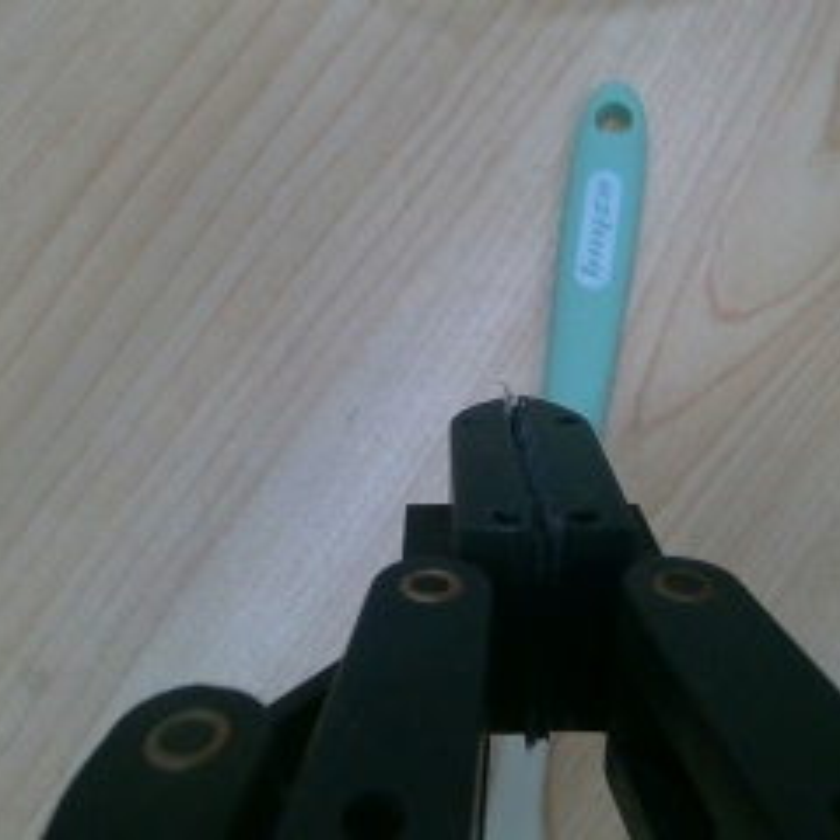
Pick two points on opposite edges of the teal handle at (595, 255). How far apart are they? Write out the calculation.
Actual span: about 1.4 cm
Opposite edges: (562, 251), (631, 260)
Span in the image = sqrt((631 - 562)^2 + (260 - 251)^2) = 70 px
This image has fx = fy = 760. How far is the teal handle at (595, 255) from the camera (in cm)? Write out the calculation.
Depth = focal length * actual span / span in the image = 760 * 1.4 / 70 = 15.2 cm
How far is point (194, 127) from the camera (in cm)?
17.1
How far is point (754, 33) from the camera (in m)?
0.159
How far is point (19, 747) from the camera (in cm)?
15.6
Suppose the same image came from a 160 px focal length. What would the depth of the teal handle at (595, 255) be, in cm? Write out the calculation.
Depth = focal length * actual span / span in the image = 160 * 1.4 / 70 = 3.2 cm
